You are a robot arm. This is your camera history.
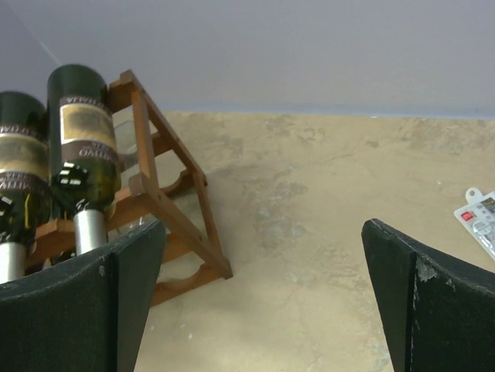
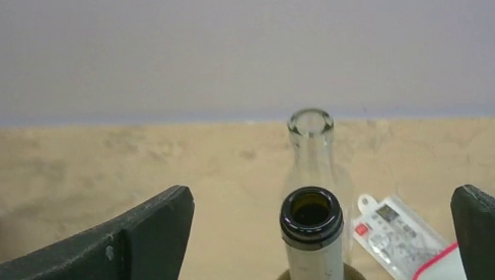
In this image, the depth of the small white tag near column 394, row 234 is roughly 495 mm.
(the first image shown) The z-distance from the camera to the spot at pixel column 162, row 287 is 545 mm.
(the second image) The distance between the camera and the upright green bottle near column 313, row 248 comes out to 193 mm.
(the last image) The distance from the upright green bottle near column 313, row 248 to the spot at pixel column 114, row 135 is 568 mm.
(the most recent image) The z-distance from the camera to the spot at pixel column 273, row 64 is 622 mm.
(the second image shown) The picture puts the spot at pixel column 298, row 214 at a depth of 202 mm.
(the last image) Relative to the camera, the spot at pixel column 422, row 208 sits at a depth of 519 mm.
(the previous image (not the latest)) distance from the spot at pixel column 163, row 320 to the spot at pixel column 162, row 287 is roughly 56 mm
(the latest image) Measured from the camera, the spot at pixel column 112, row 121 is 738 mm away.
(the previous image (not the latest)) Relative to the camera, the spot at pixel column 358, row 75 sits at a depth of 597 mm.
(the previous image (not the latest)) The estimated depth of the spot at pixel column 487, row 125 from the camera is 558 mm.
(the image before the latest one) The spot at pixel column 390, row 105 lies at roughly 625 mm from the camera.
